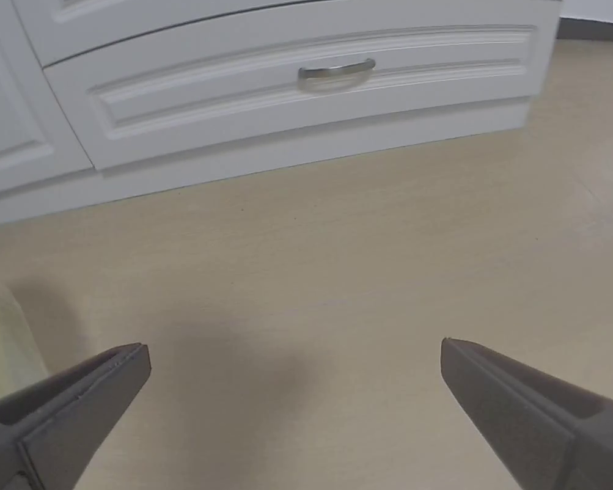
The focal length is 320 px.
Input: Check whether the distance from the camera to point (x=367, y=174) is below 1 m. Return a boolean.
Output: True
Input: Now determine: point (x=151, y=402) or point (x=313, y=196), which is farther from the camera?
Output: Point (x=313, y=196).
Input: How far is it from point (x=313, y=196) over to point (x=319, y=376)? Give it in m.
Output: 0.264 m.
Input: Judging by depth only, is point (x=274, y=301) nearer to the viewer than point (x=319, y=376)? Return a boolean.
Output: False
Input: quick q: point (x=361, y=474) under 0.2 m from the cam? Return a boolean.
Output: False
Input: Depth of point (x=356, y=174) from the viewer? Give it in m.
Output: 0.505 m.
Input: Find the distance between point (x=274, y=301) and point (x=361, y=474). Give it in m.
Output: 0.206 m.
